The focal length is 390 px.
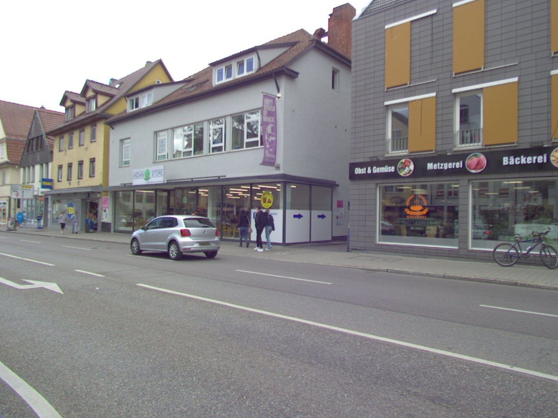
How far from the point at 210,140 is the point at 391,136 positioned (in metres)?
10.8

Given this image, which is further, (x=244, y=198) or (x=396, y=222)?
(x=244, y=198)

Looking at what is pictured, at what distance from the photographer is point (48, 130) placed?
36.8 m

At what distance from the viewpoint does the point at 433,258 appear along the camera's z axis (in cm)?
1267

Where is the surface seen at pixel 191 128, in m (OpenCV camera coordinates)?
(-5.03, -4.50, 22.61)

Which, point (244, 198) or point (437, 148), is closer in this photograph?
point (437, 148)

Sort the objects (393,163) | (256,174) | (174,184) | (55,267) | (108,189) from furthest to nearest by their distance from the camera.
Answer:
(108,189)
(174,184)
(256,174)
(393,163)
(55,267)

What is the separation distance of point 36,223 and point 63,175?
6.39 metres

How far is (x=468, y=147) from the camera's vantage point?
12.4 m

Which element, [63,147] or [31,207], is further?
[31,207]

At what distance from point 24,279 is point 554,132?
45.3 feet

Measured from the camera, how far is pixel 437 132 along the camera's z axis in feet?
43.0

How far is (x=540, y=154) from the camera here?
11.1 m

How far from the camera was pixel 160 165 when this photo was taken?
24.6 m

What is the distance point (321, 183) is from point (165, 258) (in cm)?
1009

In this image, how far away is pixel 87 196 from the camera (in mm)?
31138

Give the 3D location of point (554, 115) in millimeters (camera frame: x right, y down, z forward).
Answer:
(7784, -2571, 10921)

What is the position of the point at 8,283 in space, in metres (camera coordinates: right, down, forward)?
(-5.36, 1.44, 7.83)

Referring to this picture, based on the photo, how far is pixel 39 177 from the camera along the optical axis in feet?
128

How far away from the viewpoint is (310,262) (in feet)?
39.7

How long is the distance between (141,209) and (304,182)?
54.0ft

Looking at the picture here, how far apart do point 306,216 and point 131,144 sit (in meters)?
14.6

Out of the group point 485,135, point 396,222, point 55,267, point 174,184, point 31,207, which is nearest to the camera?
point 55,267
